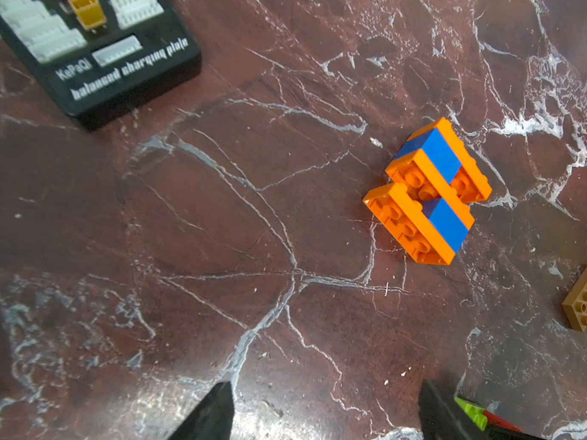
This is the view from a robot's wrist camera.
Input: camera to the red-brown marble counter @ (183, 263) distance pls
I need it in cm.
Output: ~16.0 cm
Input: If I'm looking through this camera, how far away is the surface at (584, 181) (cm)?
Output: ~28.1 cm
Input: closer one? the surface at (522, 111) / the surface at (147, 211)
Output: the surface at (147, 211)
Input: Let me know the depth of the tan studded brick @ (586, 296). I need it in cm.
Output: ~25.1 cm
